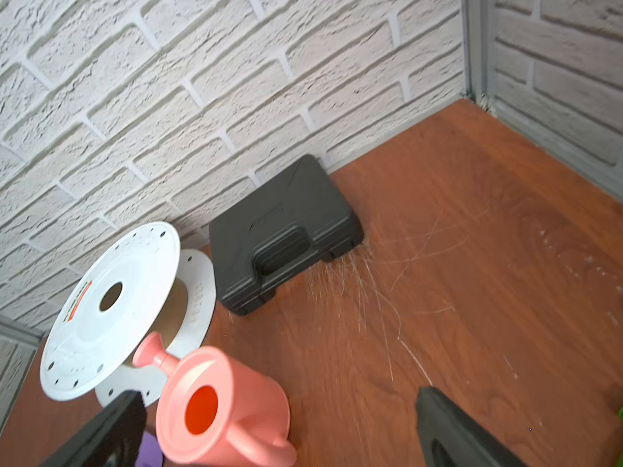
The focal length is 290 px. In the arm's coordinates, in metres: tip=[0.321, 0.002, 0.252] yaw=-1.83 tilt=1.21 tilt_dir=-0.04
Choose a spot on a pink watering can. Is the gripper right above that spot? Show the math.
Pink watering can: at (222, 411)
Where the gripper would land: (418, 464)
Error right in the picture ≈ -0.143 m
Error up in the picture ≈ 0.035 m
Picture right, in the arm's axes = (cos(yaw), sin(yaw)) = (cos(-1.83), sin(-1.83)) = (-0.256, -0.967)
Picture up, in the arm's axes = (-sin(yaw), cos(yaw)) = (0.967, -0.256)
Move = error right × picture right + error up × picture up = -0.143 × (-0.256, -0.967) + 0.035 × (0.967, -0.256) = (0.070, 0.129) m
Target = tip + move = (0.321, 0.002) + (0.070, 0.129) = (0.391, 0.131) m
Length of the move = √(0.070² + 0.129²) = 0.147 m
Lined up (within 0.02 m)? 0.147 ≥ 0.02, so no
